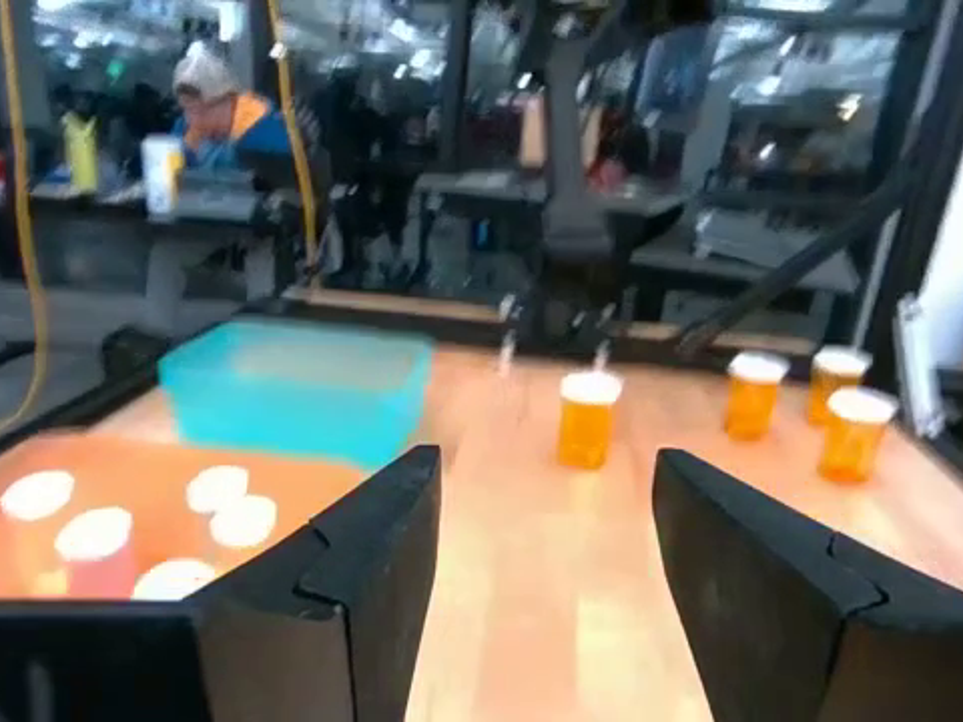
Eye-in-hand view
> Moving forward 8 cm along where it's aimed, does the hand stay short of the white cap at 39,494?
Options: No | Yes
Yes
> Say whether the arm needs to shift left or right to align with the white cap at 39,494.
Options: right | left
left
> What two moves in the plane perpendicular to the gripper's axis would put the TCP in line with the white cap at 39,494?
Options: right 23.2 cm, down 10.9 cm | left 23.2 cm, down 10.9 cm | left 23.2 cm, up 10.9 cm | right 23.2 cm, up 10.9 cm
left 23.2 cm, down 10.9 cm
